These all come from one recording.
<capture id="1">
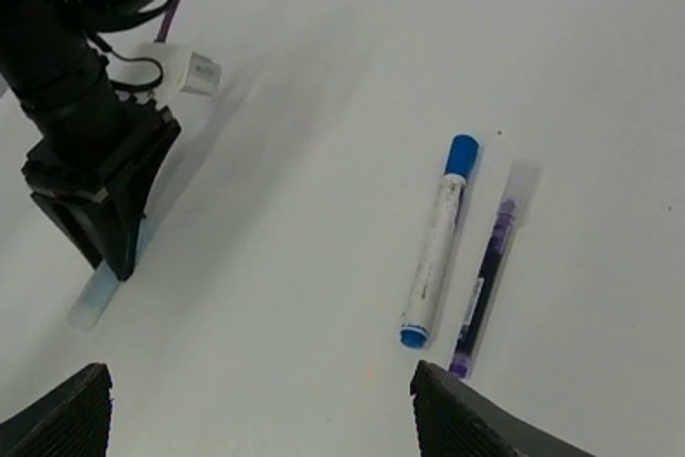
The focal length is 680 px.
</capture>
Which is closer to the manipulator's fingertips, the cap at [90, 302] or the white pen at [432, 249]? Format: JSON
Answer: {"estimate": "white pen"}
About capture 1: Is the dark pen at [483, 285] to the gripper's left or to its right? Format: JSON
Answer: {"estimate": "right"}
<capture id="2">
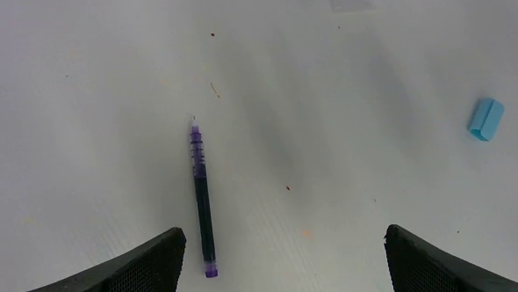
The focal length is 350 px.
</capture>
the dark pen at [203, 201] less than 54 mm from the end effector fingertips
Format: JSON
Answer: {"estimate": false}
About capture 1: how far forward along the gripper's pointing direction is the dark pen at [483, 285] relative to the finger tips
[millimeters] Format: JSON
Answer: {"estimate_mm": 166}
